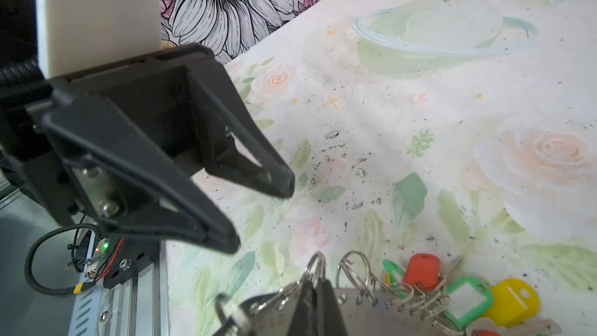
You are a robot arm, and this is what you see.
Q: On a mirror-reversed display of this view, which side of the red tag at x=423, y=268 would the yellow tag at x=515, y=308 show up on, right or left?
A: left
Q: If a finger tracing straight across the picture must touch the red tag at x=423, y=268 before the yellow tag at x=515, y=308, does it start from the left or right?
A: left
